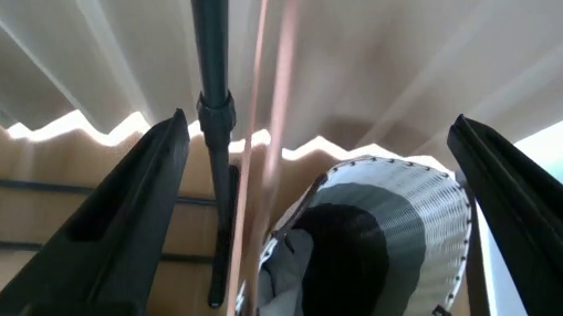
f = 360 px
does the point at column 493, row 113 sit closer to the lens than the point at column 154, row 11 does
No.
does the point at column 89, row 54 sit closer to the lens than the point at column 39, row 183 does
Yes.
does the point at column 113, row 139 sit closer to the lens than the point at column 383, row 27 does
No.
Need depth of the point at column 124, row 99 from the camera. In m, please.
0.884m.
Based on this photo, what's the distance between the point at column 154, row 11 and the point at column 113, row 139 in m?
0.549m.
